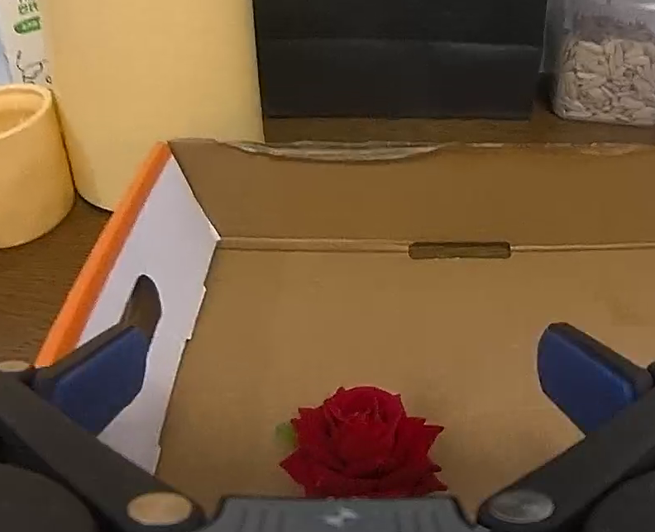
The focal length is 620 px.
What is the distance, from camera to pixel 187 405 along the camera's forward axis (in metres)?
0.27

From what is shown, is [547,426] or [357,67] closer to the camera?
[547,426]

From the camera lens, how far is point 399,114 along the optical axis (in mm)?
492

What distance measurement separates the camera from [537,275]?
0.33 meters

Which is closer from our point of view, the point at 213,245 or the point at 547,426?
the point at 547,426

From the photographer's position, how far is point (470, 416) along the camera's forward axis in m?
0.27

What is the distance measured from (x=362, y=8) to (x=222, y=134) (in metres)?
0.16

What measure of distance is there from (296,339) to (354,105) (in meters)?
0.25

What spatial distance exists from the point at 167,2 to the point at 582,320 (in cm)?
28.1

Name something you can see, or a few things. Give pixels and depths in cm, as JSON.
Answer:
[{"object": "open cardboard box", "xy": [462, 311], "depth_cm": 31.4}]

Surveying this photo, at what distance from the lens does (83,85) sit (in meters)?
0.34

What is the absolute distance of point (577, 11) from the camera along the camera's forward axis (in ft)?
1.37

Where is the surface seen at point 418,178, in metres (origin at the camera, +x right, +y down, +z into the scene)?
(0.048, -0.045, 0.321)

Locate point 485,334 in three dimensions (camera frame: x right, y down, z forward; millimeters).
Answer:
(78, 35, 301)

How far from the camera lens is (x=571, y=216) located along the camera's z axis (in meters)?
0.33

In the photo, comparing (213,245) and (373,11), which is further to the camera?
(373,11)

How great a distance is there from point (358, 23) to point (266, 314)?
25.5 centimetres

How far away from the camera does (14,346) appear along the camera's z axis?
0.30 m
